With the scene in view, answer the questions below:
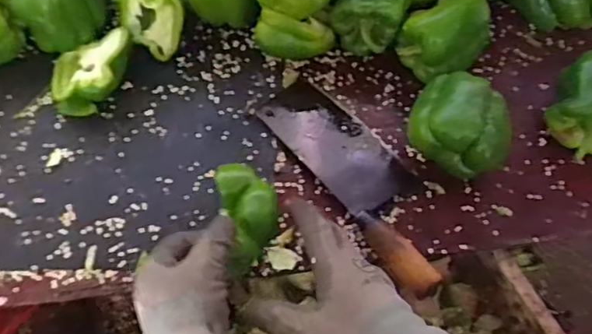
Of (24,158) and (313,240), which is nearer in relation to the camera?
(313,240)

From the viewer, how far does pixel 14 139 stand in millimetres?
654

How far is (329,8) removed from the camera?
2.220 ft

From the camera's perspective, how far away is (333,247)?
430 millimetres

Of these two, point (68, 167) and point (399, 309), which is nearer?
point (399, 309)

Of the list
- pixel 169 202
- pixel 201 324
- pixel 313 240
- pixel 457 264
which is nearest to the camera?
pixel 201 324

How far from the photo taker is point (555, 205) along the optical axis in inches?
23.94

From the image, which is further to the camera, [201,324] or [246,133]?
[246,133]

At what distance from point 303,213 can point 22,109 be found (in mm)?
392

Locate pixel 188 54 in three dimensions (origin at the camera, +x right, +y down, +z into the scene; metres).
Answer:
(-0.128, -0.134, 0.708)

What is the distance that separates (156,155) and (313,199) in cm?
17.7

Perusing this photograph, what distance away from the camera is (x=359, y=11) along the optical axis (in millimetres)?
658

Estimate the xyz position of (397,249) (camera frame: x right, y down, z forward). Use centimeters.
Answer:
(9.7, 7.8, 56.1)

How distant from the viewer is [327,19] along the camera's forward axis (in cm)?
65.9

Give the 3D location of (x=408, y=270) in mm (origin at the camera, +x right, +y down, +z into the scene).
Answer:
(106, 97, 556)

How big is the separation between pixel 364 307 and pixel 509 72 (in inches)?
17.22

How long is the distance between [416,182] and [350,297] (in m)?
0.256

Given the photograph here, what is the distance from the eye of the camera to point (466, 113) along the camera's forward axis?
572 millimetres

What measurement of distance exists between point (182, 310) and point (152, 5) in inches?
15.26

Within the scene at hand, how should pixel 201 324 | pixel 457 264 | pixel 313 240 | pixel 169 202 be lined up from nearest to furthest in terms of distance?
pixel 201 324
pixel 313 240
pixel 169 202
pixel 457 264

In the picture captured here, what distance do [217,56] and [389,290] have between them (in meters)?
0.400

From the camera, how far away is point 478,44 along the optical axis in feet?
2.274

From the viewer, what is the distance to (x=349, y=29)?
2.259 ft
